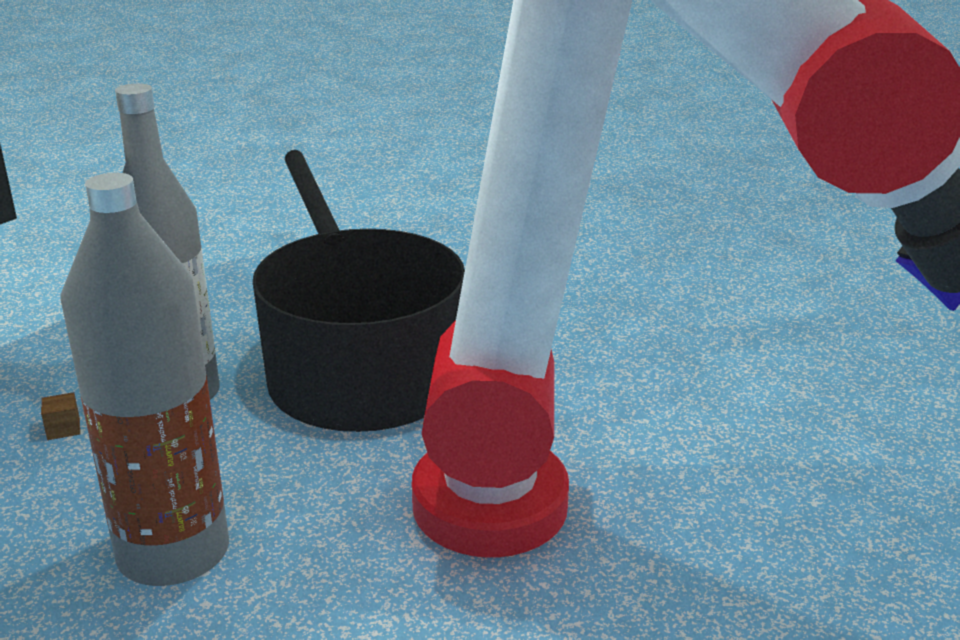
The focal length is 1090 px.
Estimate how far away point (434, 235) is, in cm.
137.6
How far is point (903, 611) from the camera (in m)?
0.807
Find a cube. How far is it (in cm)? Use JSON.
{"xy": [60, 416], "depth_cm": 98.2}
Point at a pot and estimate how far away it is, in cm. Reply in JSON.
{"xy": [353, 289], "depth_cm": 114.5}
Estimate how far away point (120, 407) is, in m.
0.747
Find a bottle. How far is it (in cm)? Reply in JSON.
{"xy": [144, 392], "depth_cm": 74.3}
